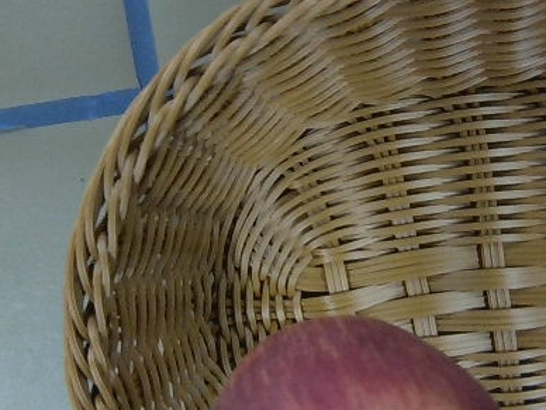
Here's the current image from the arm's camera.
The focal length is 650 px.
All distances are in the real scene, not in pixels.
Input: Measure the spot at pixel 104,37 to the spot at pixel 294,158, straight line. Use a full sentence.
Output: The direct distance between the spot at pixel 104,37 and the spot at pixel 294,158 works out to 3.7 inches.
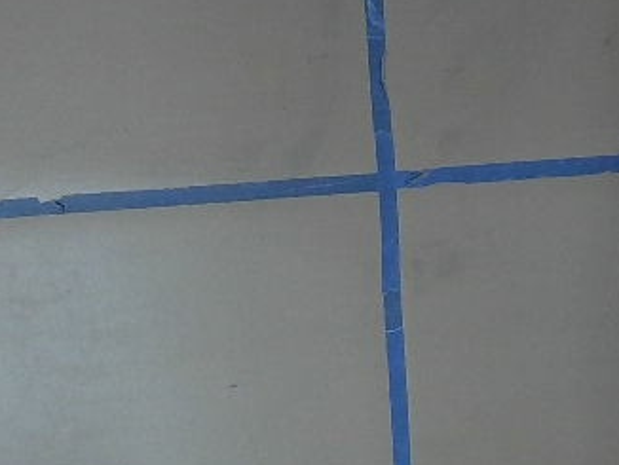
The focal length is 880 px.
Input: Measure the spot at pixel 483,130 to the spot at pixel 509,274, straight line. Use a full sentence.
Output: The direct distance between the spot at pixel 483,130 and the spot at pixel 509,274 works out to 3.2 inches.
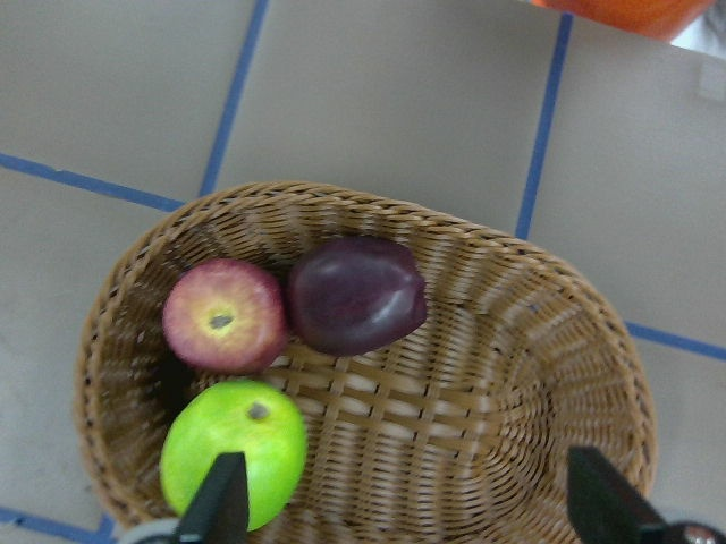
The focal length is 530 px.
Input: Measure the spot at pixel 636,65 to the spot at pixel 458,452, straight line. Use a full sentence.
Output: The direct distance between the spot at pixel 636,65 and the spot at pixel 458,452 works out to 12.8 inches.
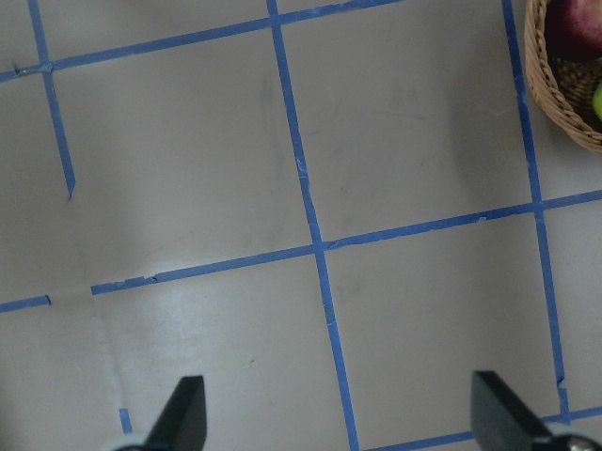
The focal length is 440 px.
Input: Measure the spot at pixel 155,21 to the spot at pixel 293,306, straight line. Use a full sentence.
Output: The direct distance between the spot at pixel 155,21 and the spot at pixel 293,306 works out to 12.8 inches.
